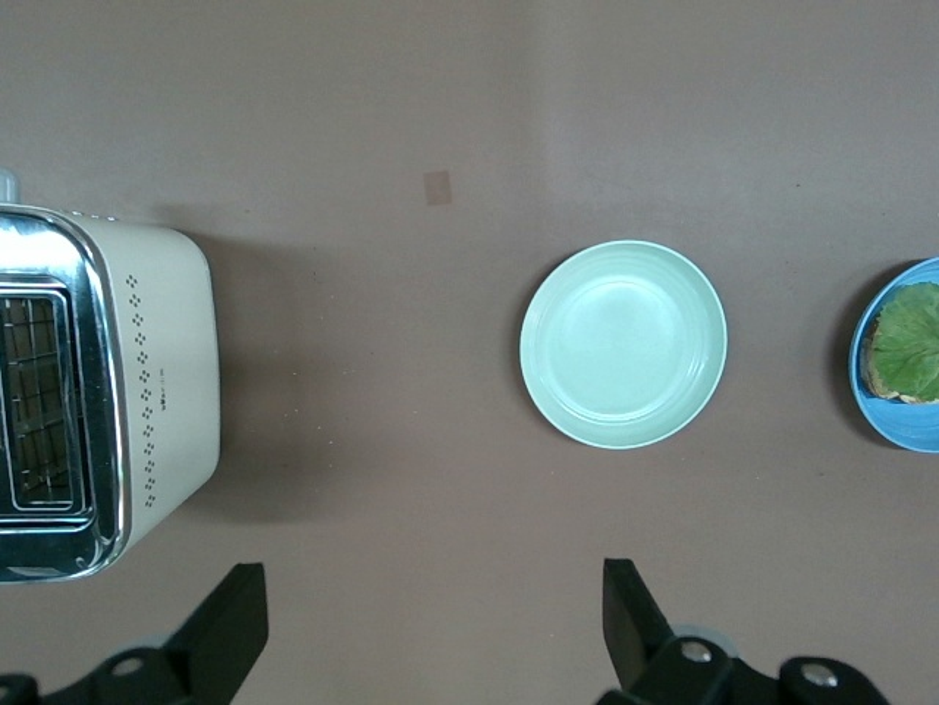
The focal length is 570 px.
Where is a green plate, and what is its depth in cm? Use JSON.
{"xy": [624, 329], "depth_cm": 55.1}
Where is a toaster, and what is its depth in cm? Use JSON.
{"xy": [109, 345], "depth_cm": 36.0}
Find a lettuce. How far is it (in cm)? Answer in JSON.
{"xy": [901, 344], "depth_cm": 54.6}
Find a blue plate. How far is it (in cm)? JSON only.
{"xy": [907, 425], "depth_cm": 57.3}
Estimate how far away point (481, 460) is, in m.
0.57
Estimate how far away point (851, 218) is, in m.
0.55
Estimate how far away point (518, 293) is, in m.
0.55
